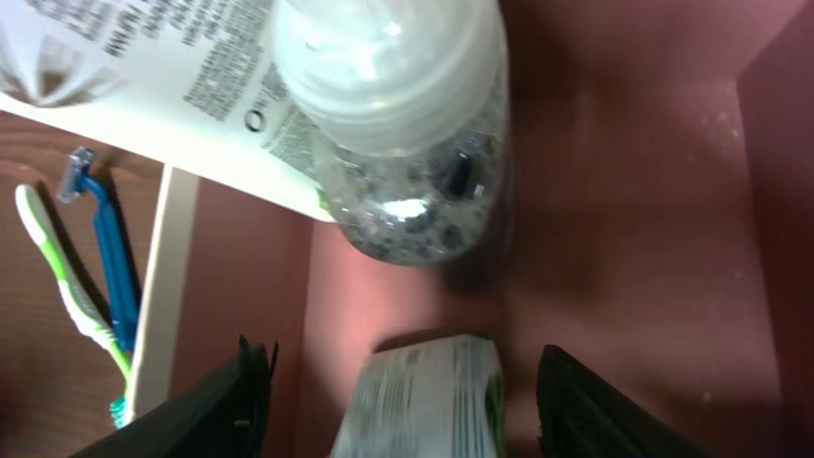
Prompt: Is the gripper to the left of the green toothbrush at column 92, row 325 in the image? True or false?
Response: False.

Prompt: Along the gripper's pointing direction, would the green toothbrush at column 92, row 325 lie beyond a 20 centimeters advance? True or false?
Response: False.

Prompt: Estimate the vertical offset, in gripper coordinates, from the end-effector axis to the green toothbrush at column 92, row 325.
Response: Down by 6.6 centimeters.

